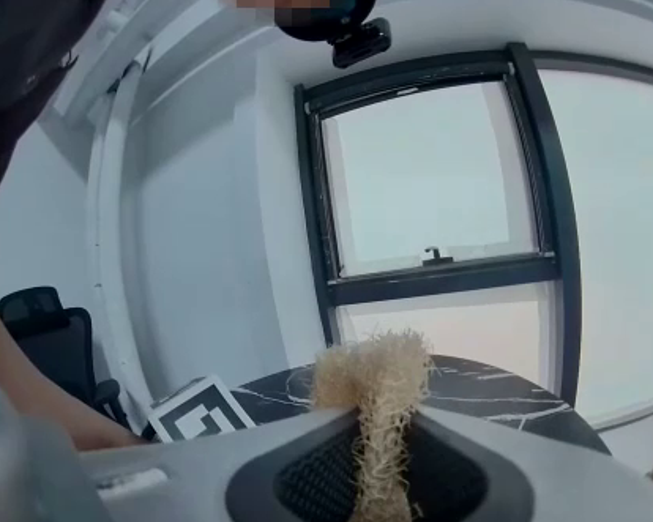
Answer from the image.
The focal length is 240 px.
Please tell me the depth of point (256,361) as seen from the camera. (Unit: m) 0.73 meters.
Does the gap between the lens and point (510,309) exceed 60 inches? No.
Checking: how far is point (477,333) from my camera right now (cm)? 75 centimeters.
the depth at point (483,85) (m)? 0.71 meters.
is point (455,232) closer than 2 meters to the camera Yes.
